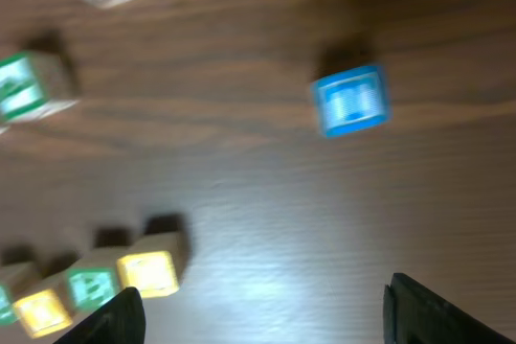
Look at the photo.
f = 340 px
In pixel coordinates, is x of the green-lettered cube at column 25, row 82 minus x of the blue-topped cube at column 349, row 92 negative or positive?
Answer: negative
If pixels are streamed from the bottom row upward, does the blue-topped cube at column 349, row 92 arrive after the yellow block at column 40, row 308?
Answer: yes
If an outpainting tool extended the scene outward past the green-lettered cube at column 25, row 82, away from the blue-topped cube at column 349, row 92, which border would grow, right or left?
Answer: left
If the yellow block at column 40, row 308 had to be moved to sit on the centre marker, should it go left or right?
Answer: right
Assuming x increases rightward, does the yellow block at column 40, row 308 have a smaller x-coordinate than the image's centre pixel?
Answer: yes
